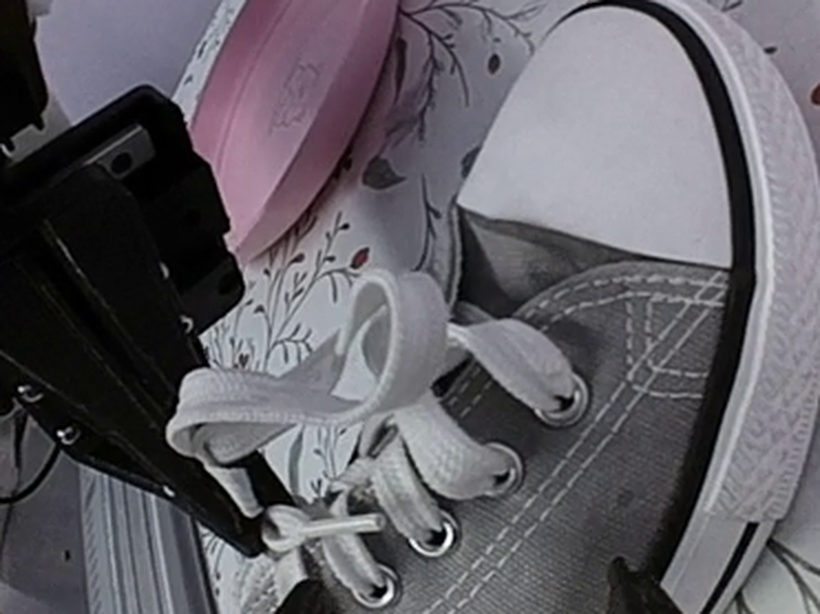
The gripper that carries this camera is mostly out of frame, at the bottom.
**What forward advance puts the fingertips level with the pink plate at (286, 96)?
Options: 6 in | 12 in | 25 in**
12 in

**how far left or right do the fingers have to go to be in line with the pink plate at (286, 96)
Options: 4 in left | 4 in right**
4 in left

